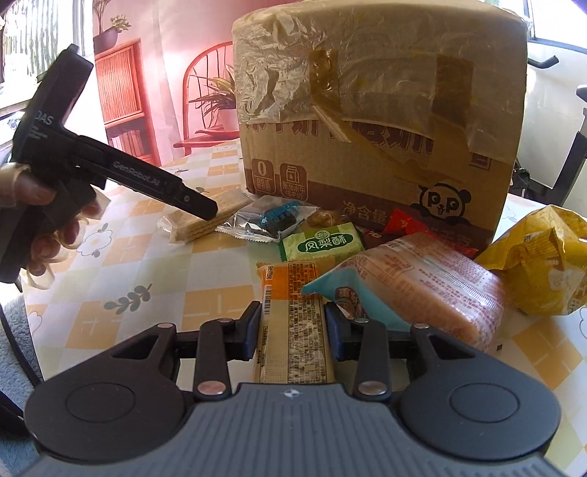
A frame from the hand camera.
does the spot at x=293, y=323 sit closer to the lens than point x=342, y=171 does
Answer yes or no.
Yes
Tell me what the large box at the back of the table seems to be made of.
It seems to be made of cardboard.
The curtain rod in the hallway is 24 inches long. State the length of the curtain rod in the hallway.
24 inches
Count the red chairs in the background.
There is one red chair.
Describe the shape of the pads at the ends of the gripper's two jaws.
They are round, like flat discs.
